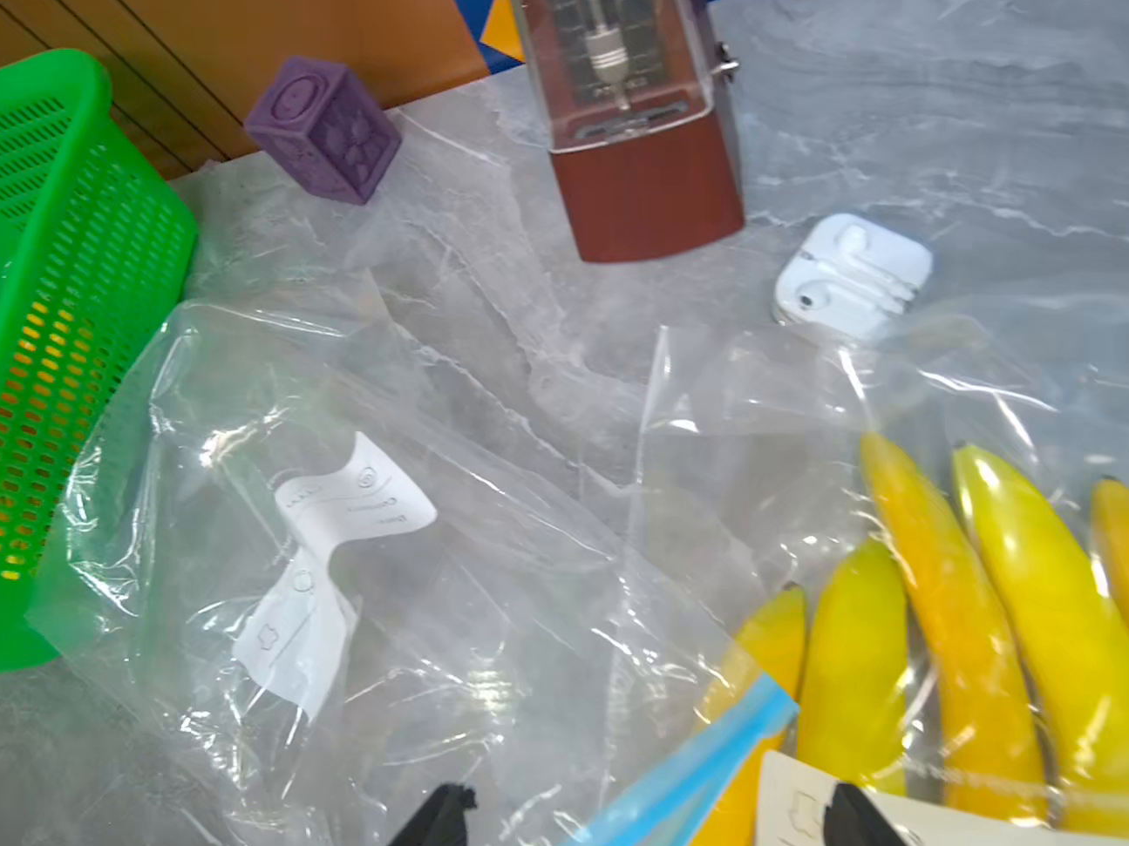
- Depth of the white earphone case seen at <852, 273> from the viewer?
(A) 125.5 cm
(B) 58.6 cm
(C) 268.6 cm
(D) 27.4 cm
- (D)
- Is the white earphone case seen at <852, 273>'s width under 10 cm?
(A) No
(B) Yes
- (B)
